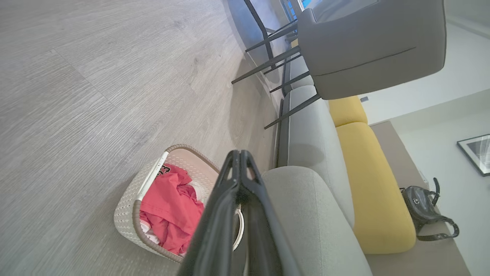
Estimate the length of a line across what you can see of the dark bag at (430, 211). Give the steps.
Physical size: about 39.0 cm
Opposite edges: (421, 187), (440, 239)
Apparent size = sqrt((440 - 421)^2 + (239 - 187)^2) = 55 px
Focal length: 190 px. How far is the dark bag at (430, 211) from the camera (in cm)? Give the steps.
Distance = focal length * physical size / apparent size = 190 * 39.0 / 55 = 134.7 cm
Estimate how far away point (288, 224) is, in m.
0.577
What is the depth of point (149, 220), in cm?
42.4
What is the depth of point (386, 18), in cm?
71.6
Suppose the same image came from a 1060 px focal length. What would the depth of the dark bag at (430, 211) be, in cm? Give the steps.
Distance = focal length * physical size / apparent size = 1060 * 39.0 / 55 = 751.6 cm
